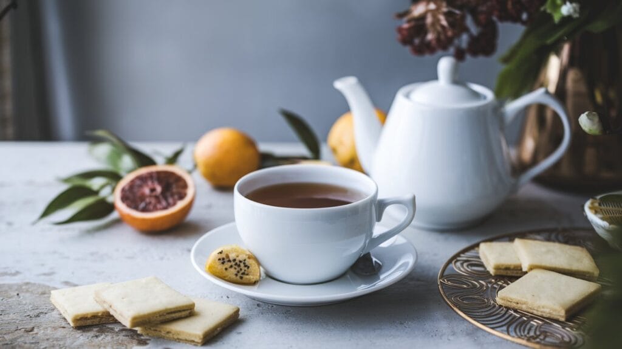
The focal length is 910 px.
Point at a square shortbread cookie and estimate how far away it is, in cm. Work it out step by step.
Location: (548, 293)
Edge pixels: (497, 295), (598, 292)
Size in the image = √((598 − 497)² + (295 − 292)²) = 101 px
Actual size ≈ 6.7 cm
Distance = focal length × actual size ÷ size in the image = 910 × 6.7 ÷ 101 = 60.4 cm
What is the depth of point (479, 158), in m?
0.726
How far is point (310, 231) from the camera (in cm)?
60.5
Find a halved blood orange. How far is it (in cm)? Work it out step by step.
Location: (155, 197)
Edge pixels: (114, 207), (194, 187)
Size in the image = √((194 − 114)² + (207 − 187)²) = 82 px
Actual size ≈ 7.0 cm
Distance = focal length × actual size ÷ size in the image = 910 × 7.0 ÷ 82 = 77.7 cm
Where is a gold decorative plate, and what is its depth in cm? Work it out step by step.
Location: (486, 287)
Edge pixels: (438, 289), (607, 284)
Size in the image = √((607 − 438)² + (289 − 284)²) = 169 px
Actual size ≈ 11.4 cm
Distance = focal length × actual size ÷ size in the image = 910 × 11.4 ÷ 169 = 61.4 cm
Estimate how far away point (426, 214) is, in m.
0.746
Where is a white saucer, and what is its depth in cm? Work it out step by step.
Location: (310, 293)
Edge pixels: (192, 264), (409, 273)
Size in the image = √((409 − 192)² + (273 − 264)²) = 217 px
Actual size ≈ 15.1 cm
Distance = focal length × actual size ÷ size in the image = 910 × 15.1 ÷ 217 = 63.3 cm
